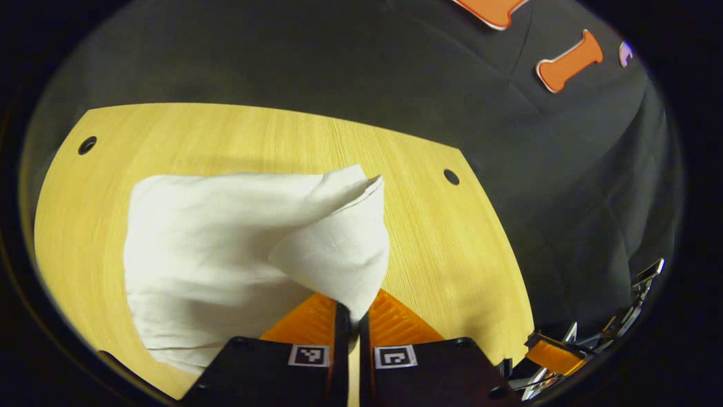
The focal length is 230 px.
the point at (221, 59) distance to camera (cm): 22.6
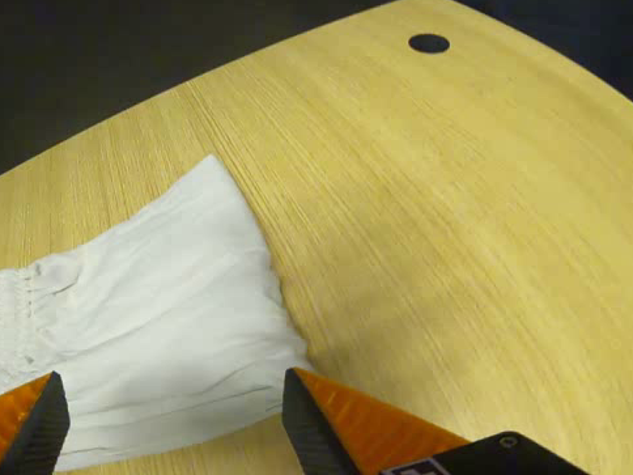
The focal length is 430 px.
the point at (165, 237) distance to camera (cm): 32.0
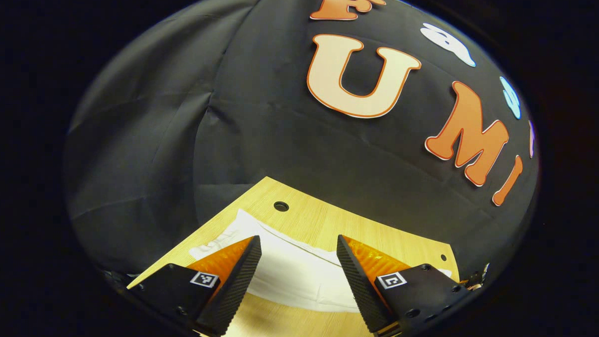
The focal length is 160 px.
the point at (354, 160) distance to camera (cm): 49.9
